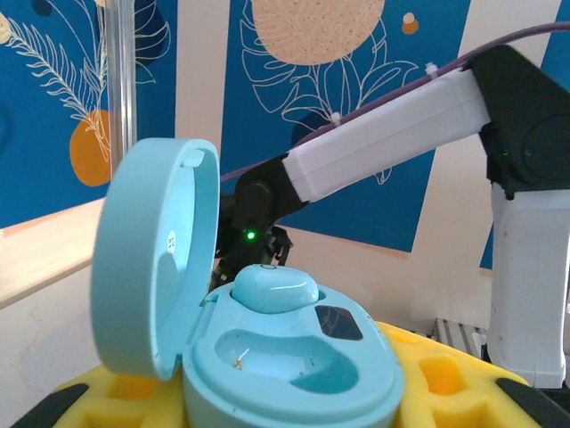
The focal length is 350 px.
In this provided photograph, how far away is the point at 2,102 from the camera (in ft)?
1.77

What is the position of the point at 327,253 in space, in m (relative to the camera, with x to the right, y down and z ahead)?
(0.087, 0.083, 0.729)

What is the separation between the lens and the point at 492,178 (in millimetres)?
322

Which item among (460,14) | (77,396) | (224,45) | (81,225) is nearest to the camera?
(77,396)

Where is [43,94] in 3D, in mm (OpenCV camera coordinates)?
(-418, -206, 598)

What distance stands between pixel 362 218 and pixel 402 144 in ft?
1.27

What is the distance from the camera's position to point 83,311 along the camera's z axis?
593 mm

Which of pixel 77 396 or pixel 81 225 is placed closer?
pixel 77 396

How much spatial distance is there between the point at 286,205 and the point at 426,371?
0.896 feet

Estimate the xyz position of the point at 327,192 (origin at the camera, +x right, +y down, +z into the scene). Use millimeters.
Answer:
(40, -20, 337)

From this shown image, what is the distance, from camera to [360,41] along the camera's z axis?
1.999 feet

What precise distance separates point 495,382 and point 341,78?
63.2 cm

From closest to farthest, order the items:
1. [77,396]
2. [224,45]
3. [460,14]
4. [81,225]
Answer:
[77,396] < [460,14] < [224,45] < [81,225]

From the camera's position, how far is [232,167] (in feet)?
2.43

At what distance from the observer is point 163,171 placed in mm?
65

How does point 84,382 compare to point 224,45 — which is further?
point 224,45

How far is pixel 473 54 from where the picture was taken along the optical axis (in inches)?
10.77

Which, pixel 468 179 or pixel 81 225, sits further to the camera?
pixel 81 225

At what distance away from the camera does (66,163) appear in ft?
2.20

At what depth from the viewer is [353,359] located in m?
0.07

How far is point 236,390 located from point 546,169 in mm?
302

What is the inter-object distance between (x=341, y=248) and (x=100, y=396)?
0.67 m

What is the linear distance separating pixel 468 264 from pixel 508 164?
0.43 metres
